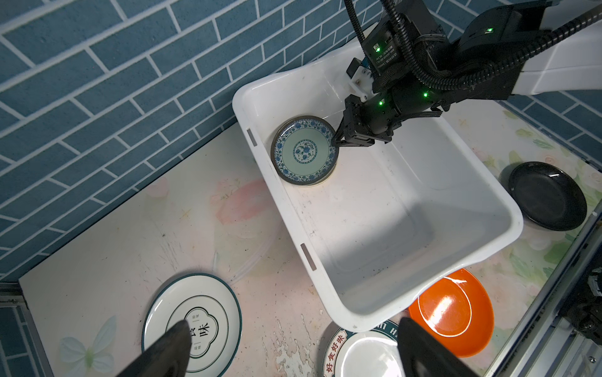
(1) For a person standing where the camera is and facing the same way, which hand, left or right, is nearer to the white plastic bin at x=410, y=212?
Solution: Right.
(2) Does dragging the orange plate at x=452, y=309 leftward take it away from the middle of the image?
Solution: No.
